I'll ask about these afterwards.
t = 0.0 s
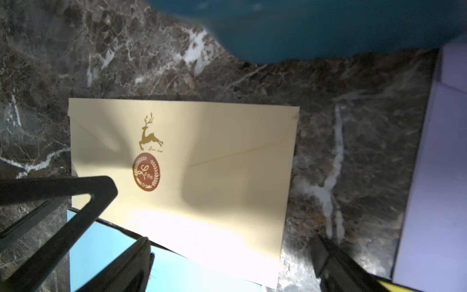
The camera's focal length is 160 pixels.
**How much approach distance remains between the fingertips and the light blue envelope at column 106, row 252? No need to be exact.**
4 cm

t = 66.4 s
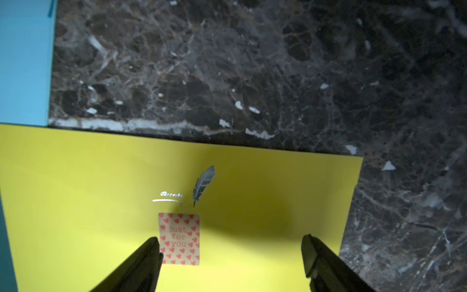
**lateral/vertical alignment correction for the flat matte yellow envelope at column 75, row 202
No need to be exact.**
left: 10 cm / up: 1 cm

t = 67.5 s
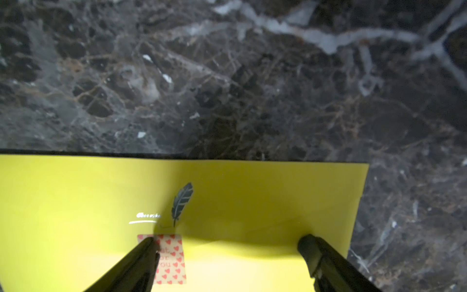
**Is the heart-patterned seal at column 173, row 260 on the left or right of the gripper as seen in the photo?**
left

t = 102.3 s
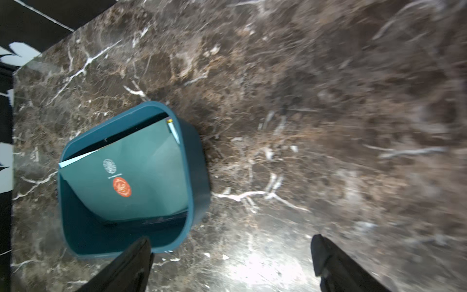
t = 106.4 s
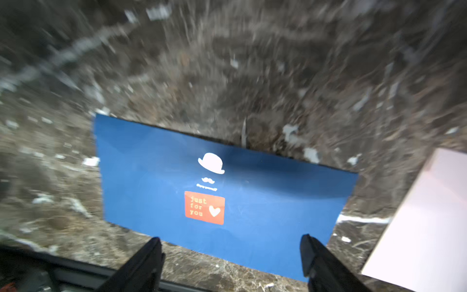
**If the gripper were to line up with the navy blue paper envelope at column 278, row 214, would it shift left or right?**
right

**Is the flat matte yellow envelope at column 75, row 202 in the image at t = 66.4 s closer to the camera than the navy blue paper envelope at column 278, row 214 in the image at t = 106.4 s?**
yes

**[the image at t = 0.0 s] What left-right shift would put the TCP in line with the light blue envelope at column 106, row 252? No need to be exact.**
left: 13 cm

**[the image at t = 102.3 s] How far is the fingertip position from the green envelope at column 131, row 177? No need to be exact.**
18 cm

